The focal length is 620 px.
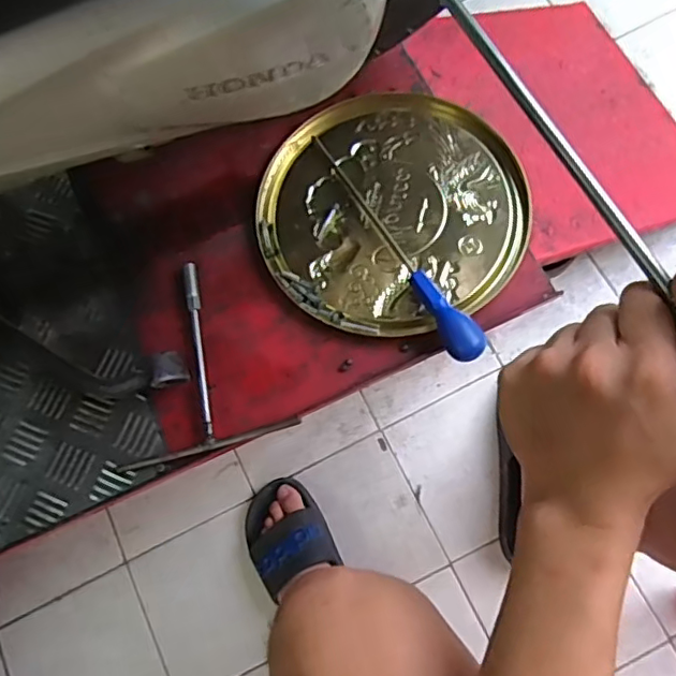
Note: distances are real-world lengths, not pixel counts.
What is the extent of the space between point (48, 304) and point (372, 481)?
0.480 metres

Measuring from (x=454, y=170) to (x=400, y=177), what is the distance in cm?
5.4

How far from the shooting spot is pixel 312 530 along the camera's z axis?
807 millimetres

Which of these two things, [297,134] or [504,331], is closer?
[297,134]

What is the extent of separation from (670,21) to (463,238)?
764 mm

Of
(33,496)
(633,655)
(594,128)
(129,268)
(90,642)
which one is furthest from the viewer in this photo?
(594,128)

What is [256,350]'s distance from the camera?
23.48 inches

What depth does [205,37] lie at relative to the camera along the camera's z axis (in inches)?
13.27

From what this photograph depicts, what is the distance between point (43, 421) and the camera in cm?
59.2

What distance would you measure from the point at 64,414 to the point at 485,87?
0.702 meters

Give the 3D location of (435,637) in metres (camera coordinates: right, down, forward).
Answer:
(0.053, 0.164, 0.339)

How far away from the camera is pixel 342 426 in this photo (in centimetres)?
89.4

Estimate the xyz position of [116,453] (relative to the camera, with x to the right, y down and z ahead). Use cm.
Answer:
(-20.6, 10.7, 57.7)

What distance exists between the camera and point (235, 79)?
1.183 feet

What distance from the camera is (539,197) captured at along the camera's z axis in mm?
835

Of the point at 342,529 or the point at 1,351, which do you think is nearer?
the point at 1,351

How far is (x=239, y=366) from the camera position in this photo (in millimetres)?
591

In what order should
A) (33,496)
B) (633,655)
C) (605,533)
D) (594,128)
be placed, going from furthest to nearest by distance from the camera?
(594,128) > (633,655) > (33,496) > (605,533)

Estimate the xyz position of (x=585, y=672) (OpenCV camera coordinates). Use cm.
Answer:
(10.6, 14.4, 26.7)

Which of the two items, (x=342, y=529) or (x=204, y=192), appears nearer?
(x=204, y=192)

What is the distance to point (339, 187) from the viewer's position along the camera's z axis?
632 millimetres

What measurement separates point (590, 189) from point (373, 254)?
32.8 centimetres

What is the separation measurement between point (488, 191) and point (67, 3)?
0.420m
